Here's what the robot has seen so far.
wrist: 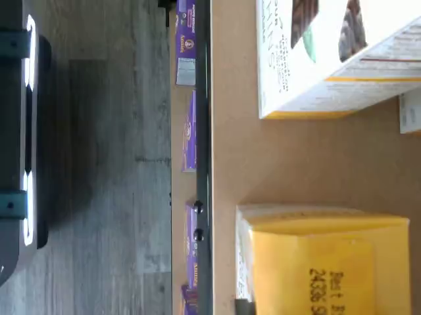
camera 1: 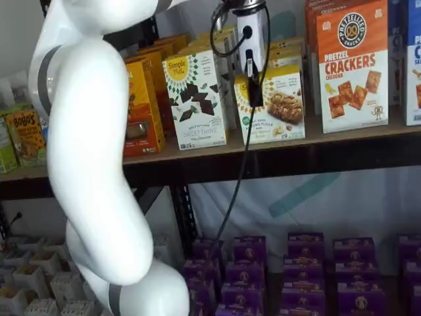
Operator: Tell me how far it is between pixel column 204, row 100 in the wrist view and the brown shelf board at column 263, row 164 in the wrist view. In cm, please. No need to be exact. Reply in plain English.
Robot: Best guess: 7 centimeters.
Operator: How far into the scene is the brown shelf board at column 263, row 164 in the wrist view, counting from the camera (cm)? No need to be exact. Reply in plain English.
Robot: Depth: 25 centimeters.
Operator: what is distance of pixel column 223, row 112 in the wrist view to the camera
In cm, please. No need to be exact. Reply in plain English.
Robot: The depth is 25 centimeters.
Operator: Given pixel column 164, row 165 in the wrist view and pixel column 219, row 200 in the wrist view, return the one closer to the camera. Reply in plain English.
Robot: Pixel column 219, row 200 in the wrist view sits closer.
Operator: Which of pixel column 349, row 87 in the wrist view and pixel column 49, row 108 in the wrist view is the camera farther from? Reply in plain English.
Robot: pixel column 49, row 108 in the wrist view
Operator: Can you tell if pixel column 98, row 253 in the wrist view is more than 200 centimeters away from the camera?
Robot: Nope.
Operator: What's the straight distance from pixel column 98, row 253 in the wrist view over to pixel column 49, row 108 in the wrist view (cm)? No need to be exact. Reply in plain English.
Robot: Looks like 36 centimeters.
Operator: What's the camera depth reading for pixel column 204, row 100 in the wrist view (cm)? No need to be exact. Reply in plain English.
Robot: Its depth is about 28 centimeters.
